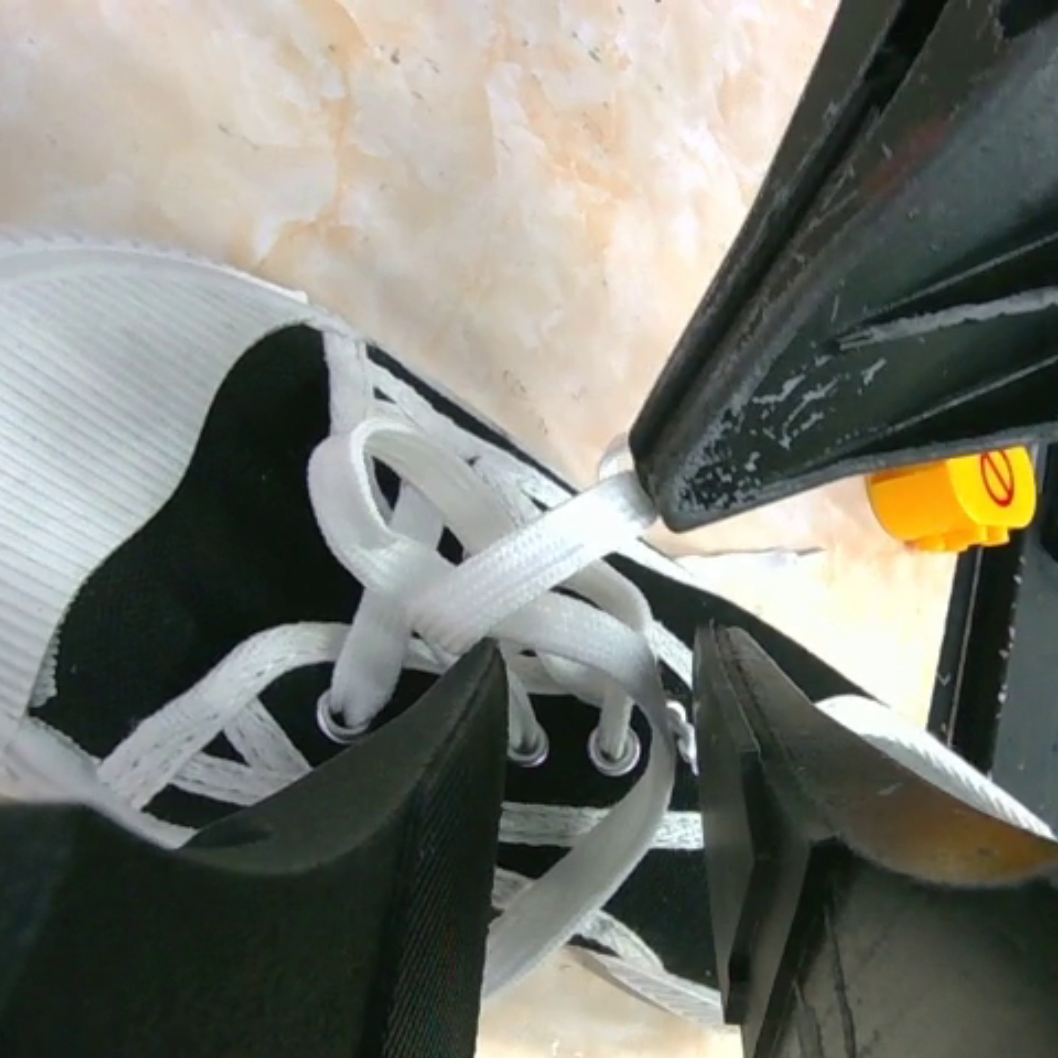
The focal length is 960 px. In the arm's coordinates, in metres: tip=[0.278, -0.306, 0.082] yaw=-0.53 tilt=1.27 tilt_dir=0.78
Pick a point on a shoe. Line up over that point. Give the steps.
Shoe: pixel (73, 538)
Where the gripper would land: (612, 652)
Offset right in the image: about -0.072 m
Offset up in the image: about 0.011 m
Image right, in the arm's axes = (cos(yaw), sin(yaw)) = (cos(-0.53), sin(-0.53)) = (0.863, -0.506)
Image up, in the arm's axes = (-sin(yaw), cos(yaw)) = (0.506, 0.863)
Move = offset right * image right + offset up * image up = -0.072 * (0.863, -0.506) + 0.011 * (0.506, 0.863) = (-0.057, 0.046) m
Goal = tip + move = (0.278, -0.306) + (-0.057, 0.046) = (0.221, -0.260) m
Distance to move = sqrt((-0.057)^2 + 0.046^2) = 0.073 m
Lined up to begin with (within 0.02 m)? 0.073 >= 0.02, so no
